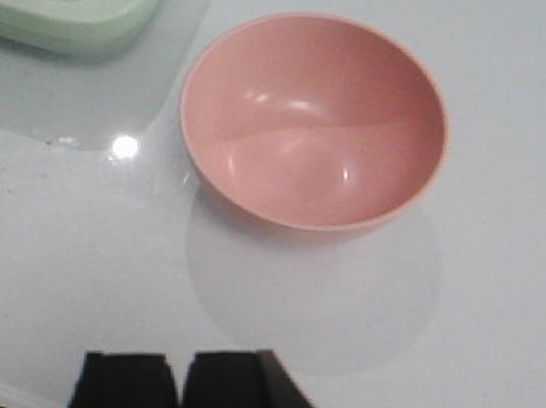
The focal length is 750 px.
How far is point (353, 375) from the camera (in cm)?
37.3
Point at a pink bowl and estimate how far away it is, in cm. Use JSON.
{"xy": [314, 124], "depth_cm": 42.0}
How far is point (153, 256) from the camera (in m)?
0.404
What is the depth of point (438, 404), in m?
0.366
